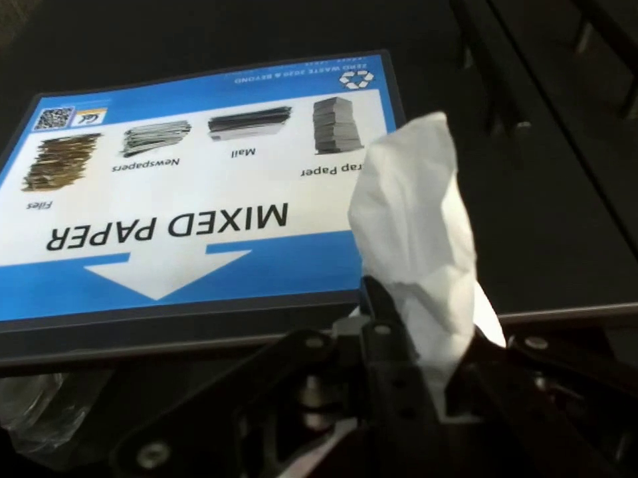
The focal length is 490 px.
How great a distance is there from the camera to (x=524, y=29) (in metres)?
0.371

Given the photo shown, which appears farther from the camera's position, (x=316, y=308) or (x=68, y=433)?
(x=68, y=433)

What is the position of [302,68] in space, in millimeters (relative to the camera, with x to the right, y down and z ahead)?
(-13, -129, 370)

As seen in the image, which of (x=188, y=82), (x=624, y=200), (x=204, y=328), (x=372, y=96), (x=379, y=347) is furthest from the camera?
(x=188, y=82)

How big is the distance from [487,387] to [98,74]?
41.0 cm

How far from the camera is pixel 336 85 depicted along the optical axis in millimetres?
350

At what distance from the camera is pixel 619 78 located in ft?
1.050

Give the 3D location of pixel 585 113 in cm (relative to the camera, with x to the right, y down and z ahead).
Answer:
(16.1, -7.6, 30.2)

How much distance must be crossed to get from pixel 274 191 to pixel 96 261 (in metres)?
0.108

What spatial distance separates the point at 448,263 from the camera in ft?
0.418

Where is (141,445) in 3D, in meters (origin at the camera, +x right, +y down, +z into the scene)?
(-0.031, 0.036, 0.085)

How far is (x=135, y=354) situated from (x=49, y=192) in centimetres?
14.3

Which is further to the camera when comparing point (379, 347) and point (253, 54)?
point (253, 54)

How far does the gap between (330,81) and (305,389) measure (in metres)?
0.284

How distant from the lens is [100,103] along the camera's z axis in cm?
37.3

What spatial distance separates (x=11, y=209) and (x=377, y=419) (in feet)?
0.996

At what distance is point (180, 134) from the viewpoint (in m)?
0.334

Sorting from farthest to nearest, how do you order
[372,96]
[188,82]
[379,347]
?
[188,82]
[372,96]
[379,347]

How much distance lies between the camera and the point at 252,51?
0.397m

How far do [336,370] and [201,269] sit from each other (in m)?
0.153

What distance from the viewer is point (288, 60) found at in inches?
15.02

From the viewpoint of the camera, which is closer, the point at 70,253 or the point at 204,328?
the point at 204,328

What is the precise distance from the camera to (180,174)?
1.009ft
